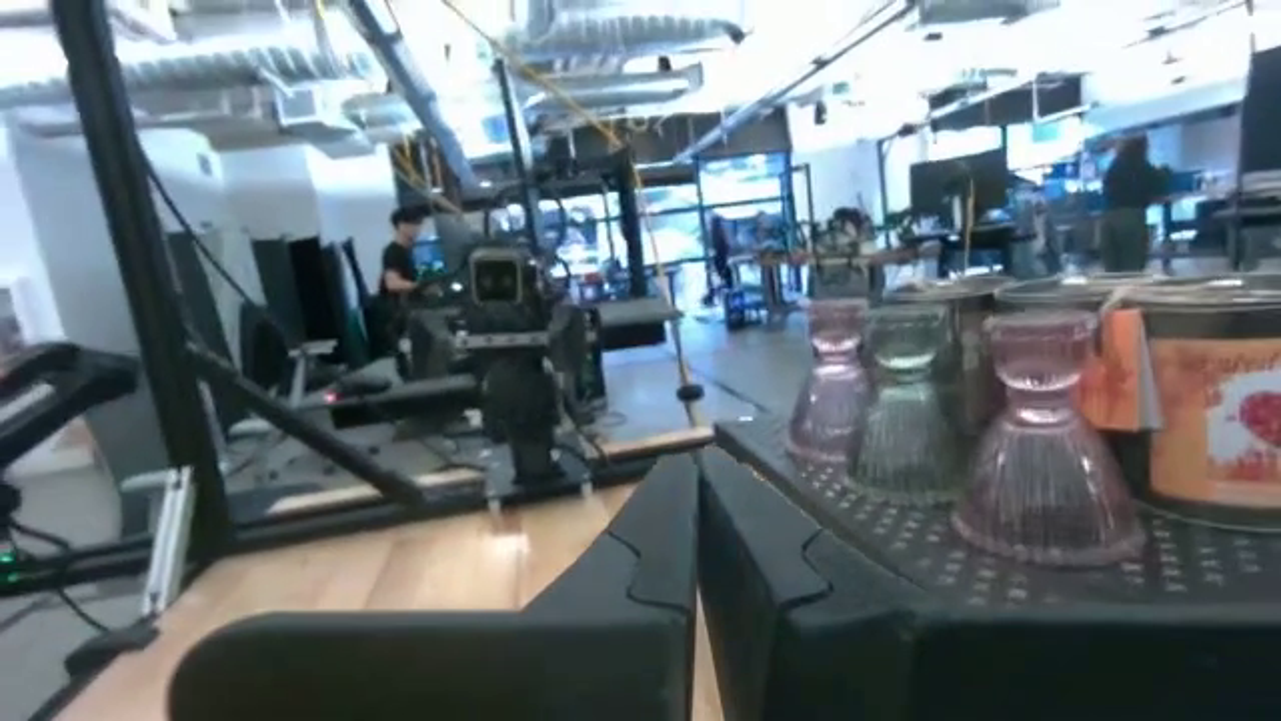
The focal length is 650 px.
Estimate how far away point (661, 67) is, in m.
5.591
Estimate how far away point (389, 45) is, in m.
4.275
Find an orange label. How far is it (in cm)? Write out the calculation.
Pixel: (1215, 443)
Endpoints: (1215, 341), (1215, 501)
Size in the image = 501 - 341 = 160 px
Physical size ≈ 6.3 cm
Depth = focal length * physical size / size in the image = 650 * 6.3 / 160 = 25.6 cm
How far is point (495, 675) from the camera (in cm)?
3.5
